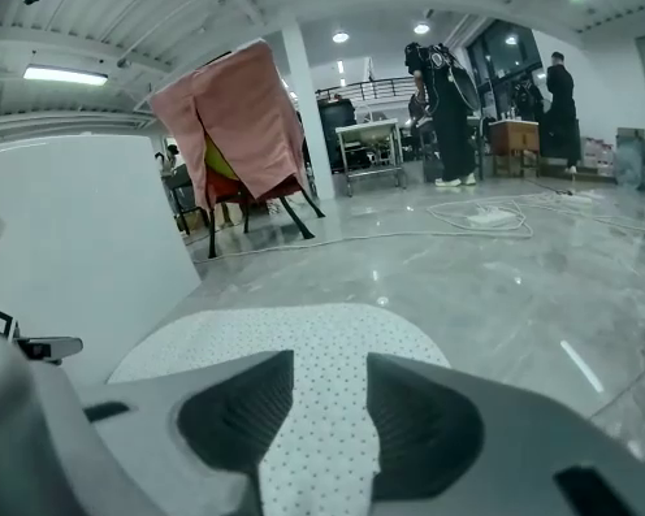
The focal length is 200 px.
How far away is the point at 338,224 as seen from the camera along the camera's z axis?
106.9 cm

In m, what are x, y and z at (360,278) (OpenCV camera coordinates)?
(0.096, 0.052, 0.485)

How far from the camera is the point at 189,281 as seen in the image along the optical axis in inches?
24.82

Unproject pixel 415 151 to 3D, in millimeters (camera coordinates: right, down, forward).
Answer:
(1546, -1801, 2866)

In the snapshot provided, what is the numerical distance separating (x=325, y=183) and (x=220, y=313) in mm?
2340

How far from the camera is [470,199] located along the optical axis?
3.409ft

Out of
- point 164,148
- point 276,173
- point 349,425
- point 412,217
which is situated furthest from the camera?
point 164,148

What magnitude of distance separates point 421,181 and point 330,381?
282.8 cm

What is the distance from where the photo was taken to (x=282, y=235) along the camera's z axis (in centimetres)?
108.8

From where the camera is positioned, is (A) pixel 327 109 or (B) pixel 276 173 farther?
(A) pixel 327 109

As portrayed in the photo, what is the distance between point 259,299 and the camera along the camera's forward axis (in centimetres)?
49.6

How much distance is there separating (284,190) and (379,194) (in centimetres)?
114.3

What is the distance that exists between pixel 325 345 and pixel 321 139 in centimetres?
254.6

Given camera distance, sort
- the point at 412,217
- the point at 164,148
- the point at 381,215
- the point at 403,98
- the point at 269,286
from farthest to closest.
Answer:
1. the point at 403,98
2. the point at 164,148
3. the point at 381,215
4. the point at 412,217
5. the point at 269,286

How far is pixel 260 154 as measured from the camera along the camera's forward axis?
0.755 m

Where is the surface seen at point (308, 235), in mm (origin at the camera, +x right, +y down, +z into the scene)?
(-65, -103, 913)

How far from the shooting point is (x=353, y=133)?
201.2 centimetres

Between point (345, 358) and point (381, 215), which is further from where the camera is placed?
point (381, 215)

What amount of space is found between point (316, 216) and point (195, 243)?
114.5 centimetres

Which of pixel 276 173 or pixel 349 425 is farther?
pixel 276 173

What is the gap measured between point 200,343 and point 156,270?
1.058 feet

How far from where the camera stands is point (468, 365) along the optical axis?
0.666ft

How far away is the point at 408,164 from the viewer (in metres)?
2.339
